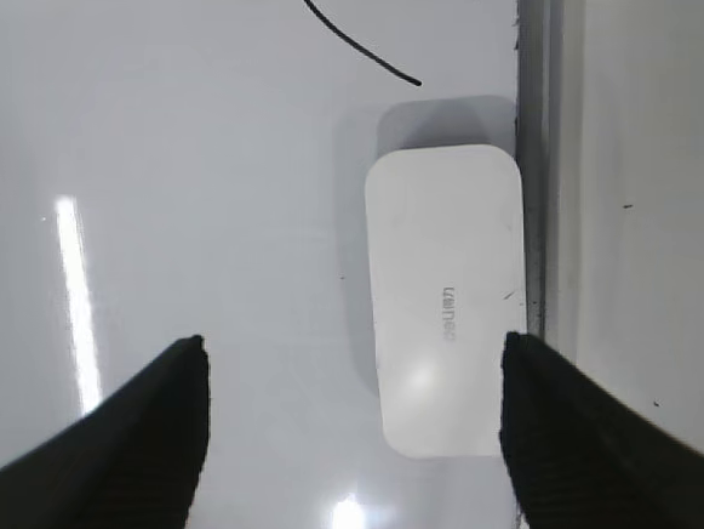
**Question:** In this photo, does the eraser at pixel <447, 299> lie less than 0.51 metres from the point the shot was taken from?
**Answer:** Yes.

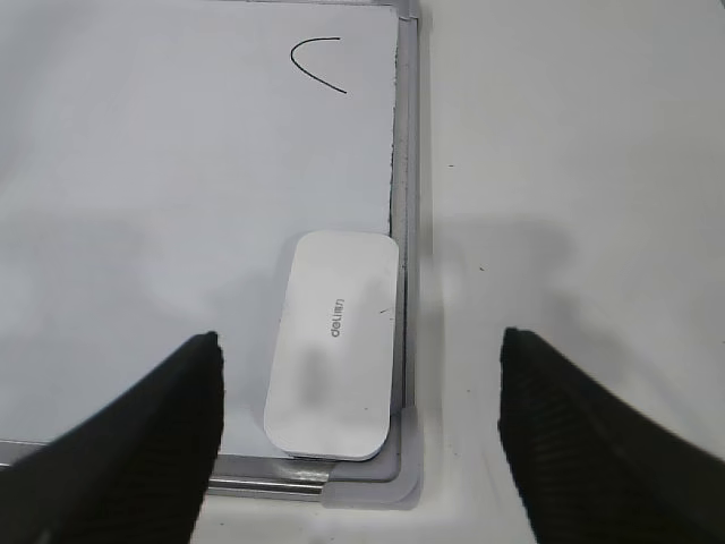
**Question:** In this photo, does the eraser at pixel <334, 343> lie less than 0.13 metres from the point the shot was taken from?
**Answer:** No.

